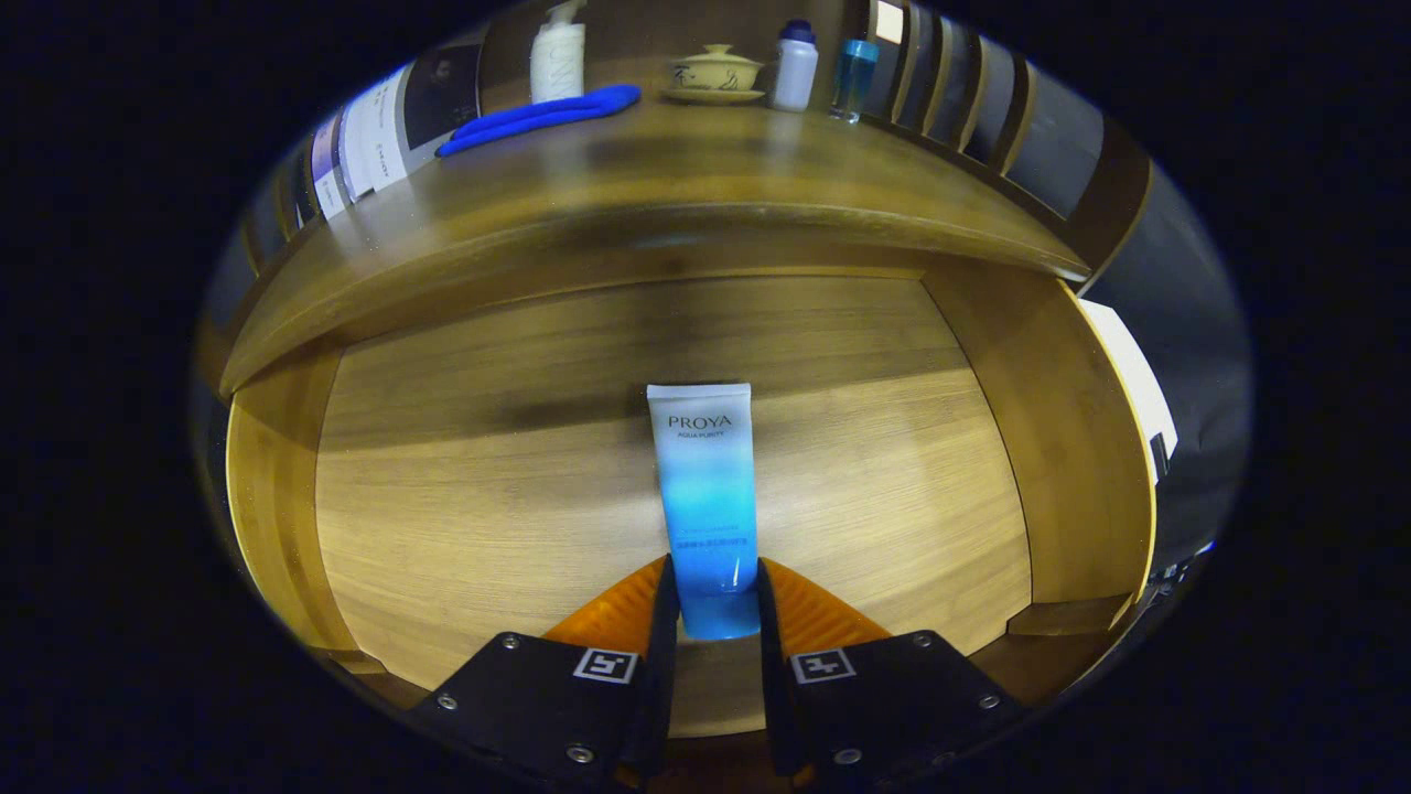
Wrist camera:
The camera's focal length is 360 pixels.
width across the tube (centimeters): 3
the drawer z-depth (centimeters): 15
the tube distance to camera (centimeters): 12
